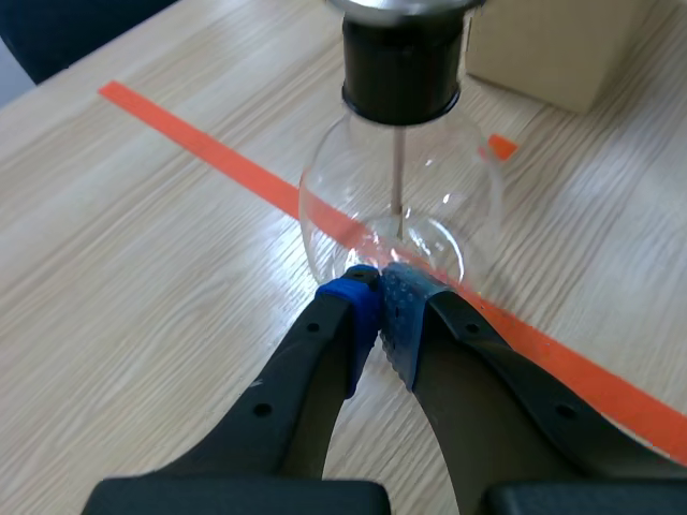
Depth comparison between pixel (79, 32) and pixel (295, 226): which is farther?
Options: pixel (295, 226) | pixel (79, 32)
pixel (79, 32)
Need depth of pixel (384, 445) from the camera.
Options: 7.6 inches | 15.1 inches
7.6 inches
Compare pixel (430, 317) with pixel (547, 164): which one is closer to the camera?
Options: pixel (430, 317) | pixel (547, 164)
pixel (430, 317)
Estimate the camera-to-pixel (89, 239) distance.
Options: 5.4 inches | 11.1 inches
11.1 inches
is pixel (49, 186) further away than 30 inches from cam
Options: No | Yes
No
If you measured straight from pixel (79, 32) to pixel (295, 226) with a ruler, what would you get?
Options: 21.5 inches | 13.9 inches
13.9 inches
